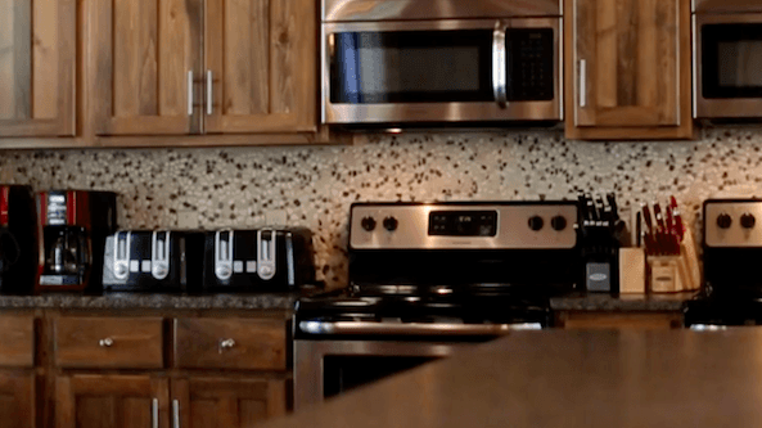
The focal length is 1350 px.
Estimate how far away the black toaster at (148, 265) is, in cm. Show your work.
Edges: (103, 260), (204, 261)
Real size ≈ 31.2 cm
Size in pixels = √((204 - 103)² + (261 - 260)²) = 101 px
Depth = focal length × real size / size in pixels = 1350 × 31.2 / 101 = 417.0 cm
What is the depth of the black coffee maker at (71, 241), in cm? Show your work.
Edges: (76, 190), (76, 292)
Real size ≈ 32.0 cm
Size in pixels = 292 - 190 = 102 px
Depth = focal length × real size / size in pixels = 1350 × 32.0 / 102 = 423.5 cm
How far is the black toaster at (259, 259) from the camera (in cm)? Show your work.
Edges: (203, 262), (314, 259)
Real size ≈ 34.2 cm
Size in pixels = √((314 - 203)² + (262 - 259)²) = 111 px
Depth = focal length × real size / size in pixels = 1350 × 34.2 / 111 = 415.9 cm
